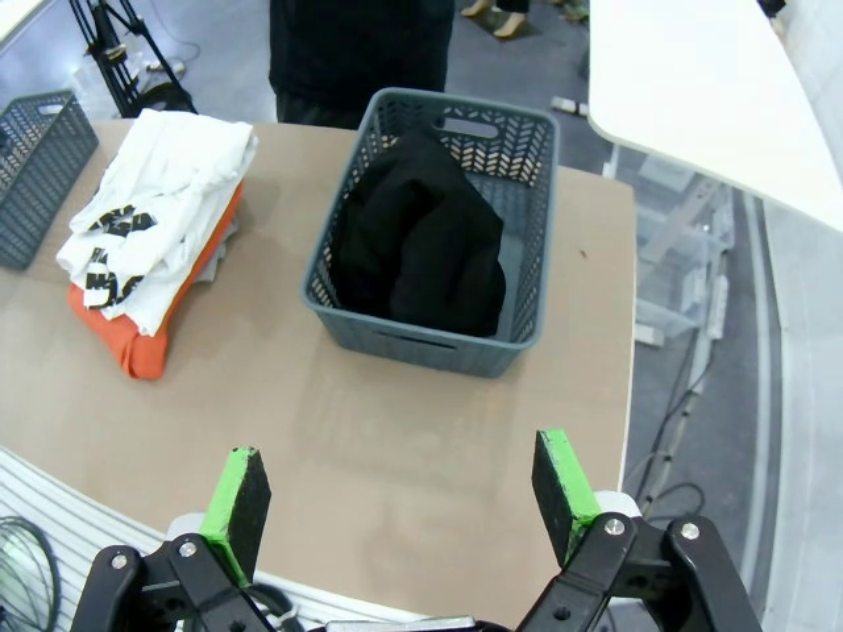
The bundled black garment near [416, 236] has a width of 16.2 centimetres.
